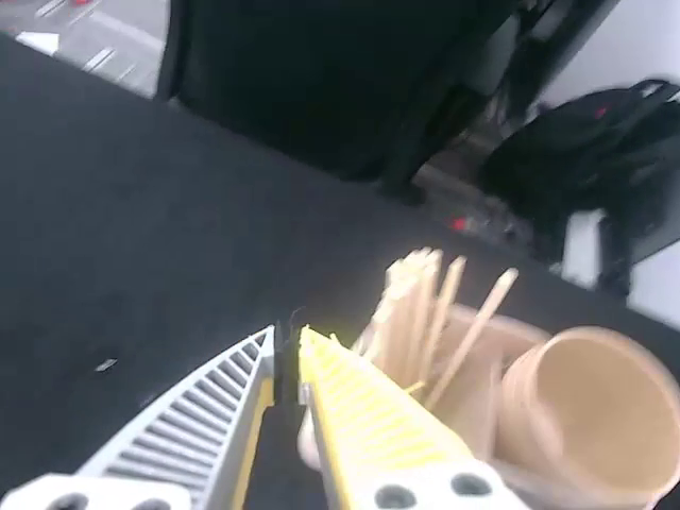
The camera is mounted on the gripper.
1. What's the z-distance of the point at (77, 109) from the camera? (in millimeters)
434
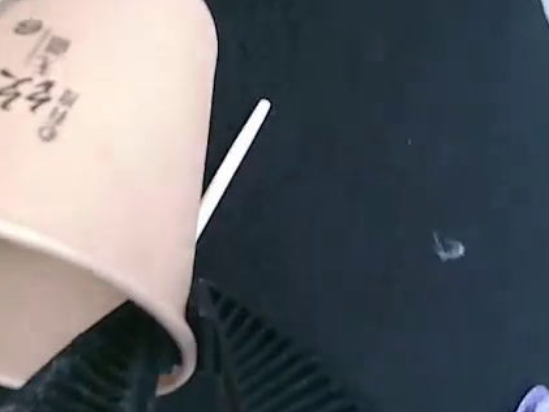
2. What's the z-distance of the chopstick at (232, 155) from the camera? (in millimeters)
217
